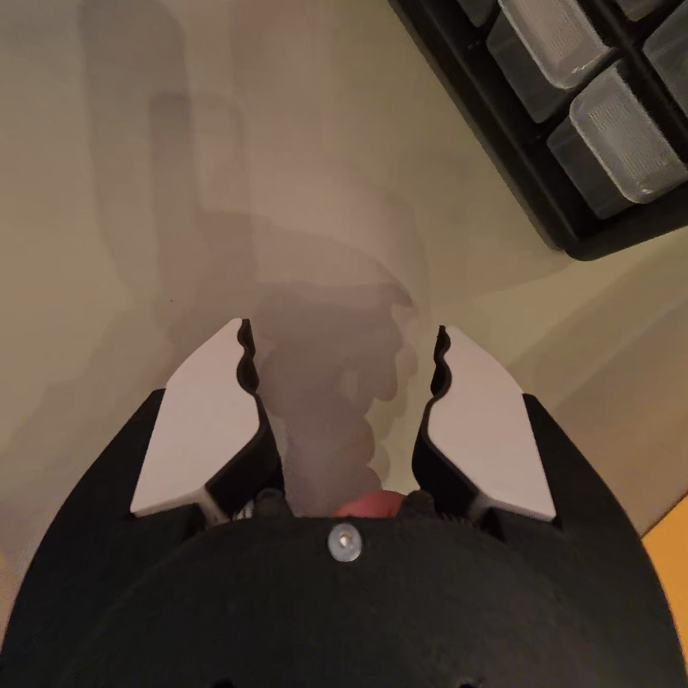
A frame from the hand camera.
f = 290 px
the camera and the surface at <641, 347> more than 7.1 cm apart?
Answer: Yes.
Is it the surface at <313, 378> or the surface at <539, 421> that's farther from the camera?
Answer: The surface at <313, 378>.
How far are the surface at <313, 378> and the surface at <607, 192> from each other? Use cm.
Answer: 17.4 cm.
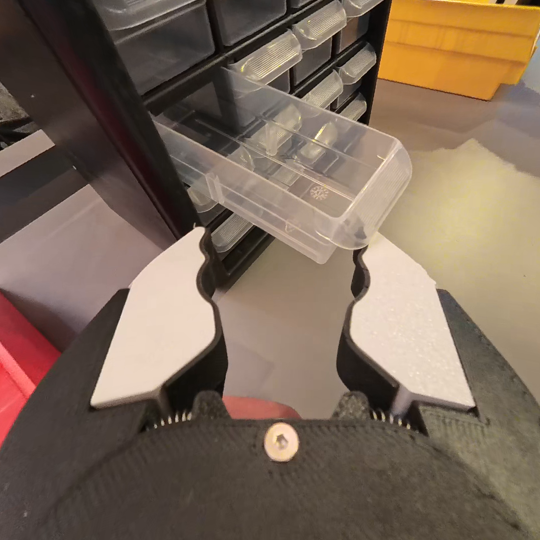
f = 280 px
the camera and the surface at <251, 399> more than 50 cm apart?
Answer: No.
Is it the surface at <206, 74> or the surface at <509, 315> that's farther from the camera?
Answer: The surface at <509, 315>.
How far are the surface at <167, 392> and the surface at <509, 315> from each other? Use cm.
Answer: 25.3 cm.
